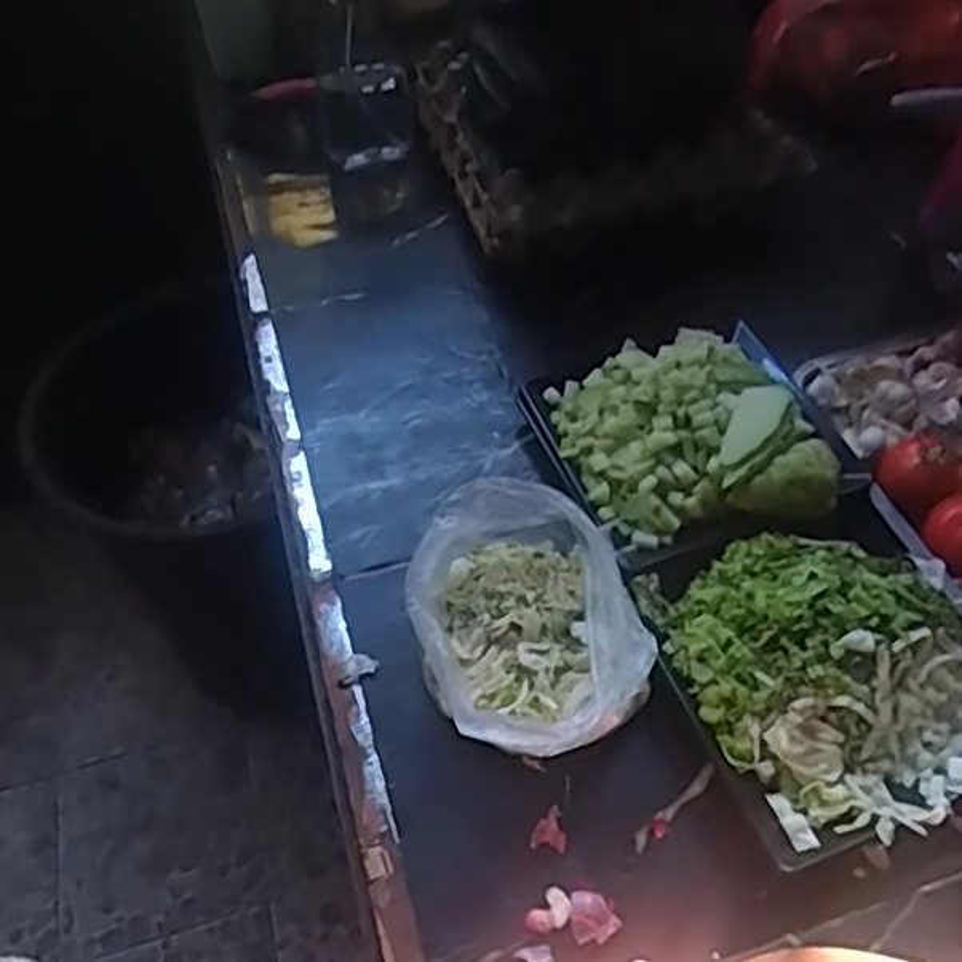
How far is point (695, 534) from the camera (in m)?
0.628
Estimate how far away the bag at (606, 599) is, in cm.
55.6
